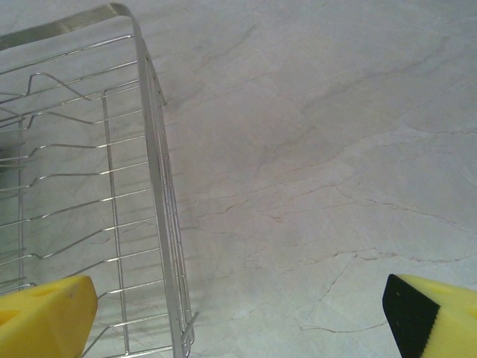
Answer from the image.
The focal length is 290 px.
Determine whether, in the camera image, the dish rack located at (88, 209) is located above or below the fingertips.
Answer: The dish rack located at (88, 209) appears above the fingertips in the camera image.
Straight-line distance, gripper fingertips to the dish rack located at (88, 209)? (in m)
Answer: 0.293 meters in a straight line.
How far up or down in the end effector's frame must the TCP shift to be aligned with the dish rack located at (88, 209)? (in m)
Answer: Move the gripper 0.104 meters down.
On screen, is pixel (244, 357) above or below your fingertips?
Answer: Pixel (244, 357) appears below the fingertips in the shot.
